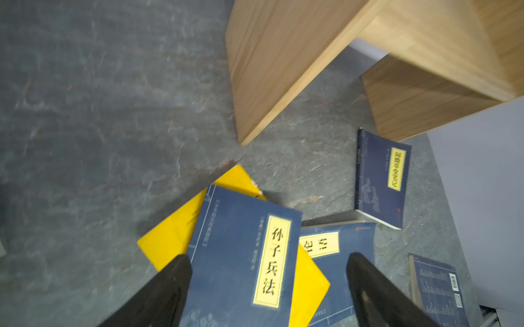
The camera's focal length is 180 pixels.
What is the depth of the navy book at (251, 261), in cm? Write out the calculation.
Physical span ≈ 13.0 cm
Edge pixels: (187, 254), (295, 267)
Span in the image = √((295 - 187)² + (267 - 254)²) = 109 px
Distance from the camera = focal length × physical span / span in the image = 180 × 13.0 / 109 = 21.5 cm
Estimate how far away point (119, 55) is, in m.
0.245
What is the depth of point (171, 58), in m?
0.276
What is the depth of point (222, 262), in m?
0.210
